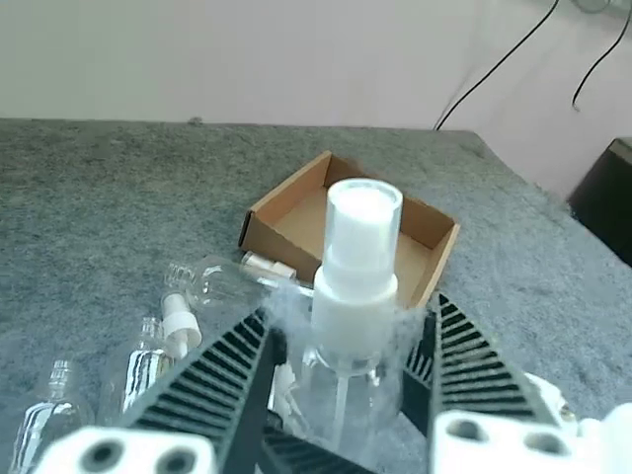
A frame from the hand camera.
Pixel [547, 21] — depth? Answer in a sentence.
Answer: The camera is 64.8 cm from pixel [547, 21].
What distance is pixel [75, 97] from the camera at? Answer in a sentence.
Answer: The camera is 42.4 cm from pixel [75, 97].
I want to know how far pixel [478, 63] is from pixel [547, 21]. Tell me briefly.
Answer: Roughly 11.7 cm.
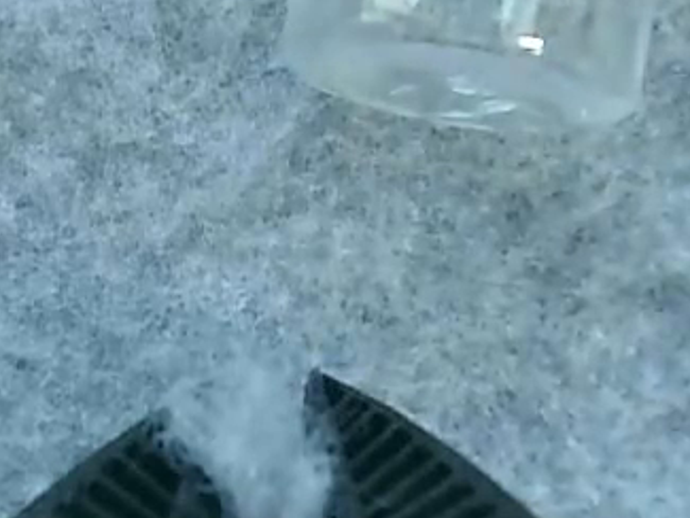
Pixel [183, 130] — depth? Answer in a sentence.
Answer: The camera is 13.5 cm from pixel [183, 130].
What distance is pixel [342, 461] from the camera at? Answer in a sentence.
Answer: The camera is 11.4 cm from pixel [342, 461].
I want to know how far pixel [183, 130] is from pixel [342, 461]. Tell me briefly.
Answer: Roughly 5.2 cm.
